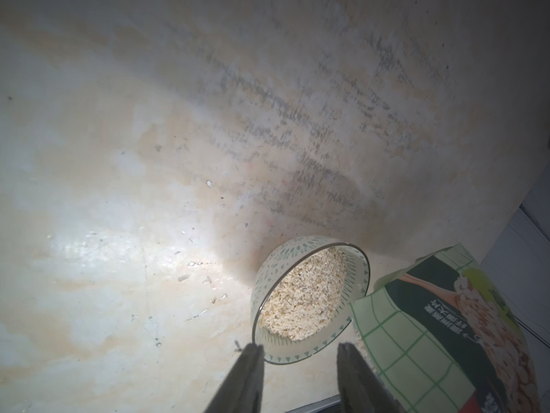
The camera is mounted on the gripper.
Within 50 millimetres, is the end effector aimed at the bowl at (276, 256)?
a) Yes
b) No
a) Yes
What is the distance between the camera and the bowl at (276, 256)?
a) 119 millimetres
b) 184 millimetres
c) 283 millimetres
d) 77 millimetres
b) 184 millimetres
